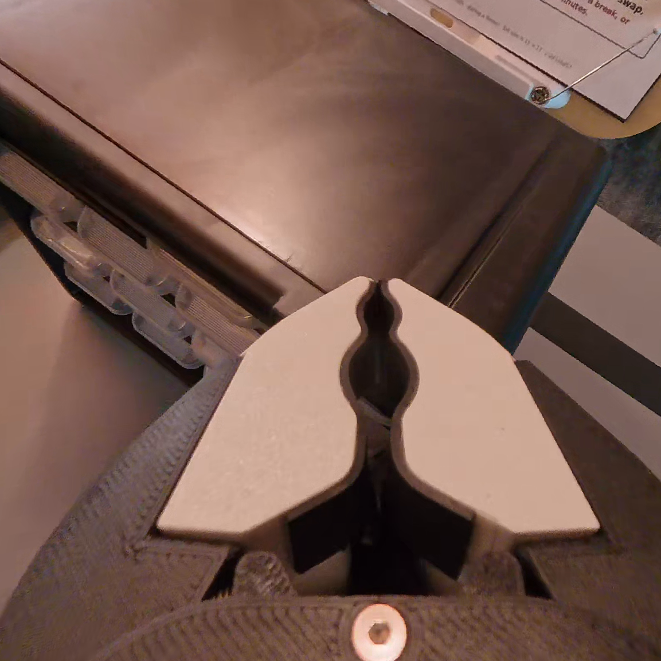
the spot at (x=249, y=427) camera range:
8 cm
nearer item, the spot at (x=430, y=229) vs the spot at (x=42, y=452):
the spot at (x=430, y=229)
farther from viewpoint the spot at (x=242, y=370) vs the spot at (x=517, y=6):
the spot at (x=517, y=6)
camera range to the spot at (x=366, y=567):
31 cm
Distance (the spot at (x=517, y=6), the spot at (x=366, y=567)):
38 cm
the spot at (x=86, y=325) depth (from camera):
36 cm
